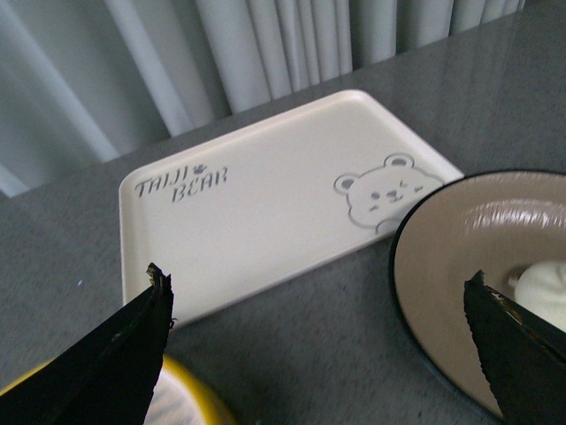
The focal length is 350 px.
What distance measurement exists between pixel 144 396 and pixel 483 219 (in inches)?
12.40

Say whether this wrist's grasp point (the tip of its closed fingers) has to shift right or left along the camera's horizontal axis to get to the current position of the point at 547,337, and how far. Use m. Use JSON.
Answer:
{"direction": "right", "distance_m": 0.047}

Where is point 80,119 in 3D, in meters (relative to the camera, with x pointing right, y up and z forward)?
(-0.305, 0.148, 0.527)

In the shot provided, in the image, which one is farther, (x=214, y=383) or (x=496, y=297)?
(x=214, y=383)

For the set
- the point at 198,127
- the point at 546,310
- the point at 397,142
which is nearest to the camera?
the point at 546,310

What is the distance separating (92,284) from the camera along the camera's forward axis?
38.9cm

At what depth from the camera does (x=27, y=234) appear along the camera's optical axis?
1.578ft

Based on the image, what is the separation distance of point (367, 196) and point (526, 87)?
30.5cm

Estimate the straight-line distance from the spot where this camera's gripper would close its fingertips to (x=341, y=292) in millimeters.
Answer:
237

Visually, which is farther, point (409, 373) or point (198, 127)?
point (198, 127)

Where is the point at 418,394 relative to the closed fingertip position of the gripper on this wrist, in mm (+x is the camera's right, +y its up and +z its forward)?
(92, -109, 157)

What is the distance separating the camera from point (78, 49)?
0.47m

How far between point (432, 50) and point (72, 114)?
604mm

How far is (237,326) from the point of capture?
323 mm

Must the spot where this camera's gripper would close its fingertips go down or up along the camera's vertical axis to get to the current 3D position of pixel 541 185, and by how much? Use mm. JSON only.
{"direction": "up", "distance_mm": 50}

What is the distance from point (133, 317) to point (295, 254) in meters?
0.29

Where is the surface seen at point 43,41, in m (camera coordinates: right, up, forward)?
(-0.299, 0.221, 0.438)

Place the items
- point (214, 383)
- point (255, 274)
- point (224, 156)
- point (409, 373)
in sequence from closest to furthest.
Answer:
point (409, 373) < point (214, 383) < point (255, 274) < point (224, 156)

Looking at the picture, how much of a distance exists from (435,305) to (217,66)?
1.549 ft

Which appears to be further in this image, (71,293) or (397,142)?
(397,142)

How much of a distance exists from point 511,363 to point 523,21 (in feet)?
2.51

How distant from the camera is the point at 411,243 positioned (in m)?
0.29

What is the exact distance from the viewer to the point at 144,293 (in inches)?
3.52

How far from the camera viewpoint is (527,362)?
76mm

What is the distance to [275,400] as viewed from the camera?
0.902 feet

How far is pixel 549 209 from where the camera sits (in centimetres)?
30.1

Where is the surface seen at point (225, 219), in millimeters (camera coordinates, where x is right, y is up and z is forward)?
(-69, -2, 424)
